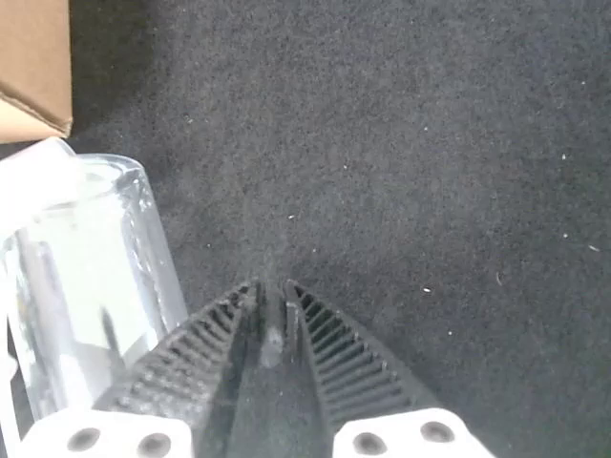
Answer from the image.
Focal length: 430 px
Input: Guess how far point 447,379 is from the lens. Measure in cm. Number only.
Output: 15.1
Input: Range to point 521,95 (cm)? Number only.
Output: 15.4
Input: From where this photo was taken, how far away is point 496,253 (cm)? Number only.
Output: 15.2
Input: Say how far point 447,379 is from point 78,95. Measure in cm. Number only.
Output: 17.1
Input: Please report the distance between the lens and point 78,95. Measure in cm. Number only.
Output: 16.7
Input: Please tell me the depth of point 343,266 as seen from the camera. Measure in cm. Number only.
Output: 15.6
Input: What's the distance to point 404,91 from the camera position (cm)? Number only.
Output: 15.7
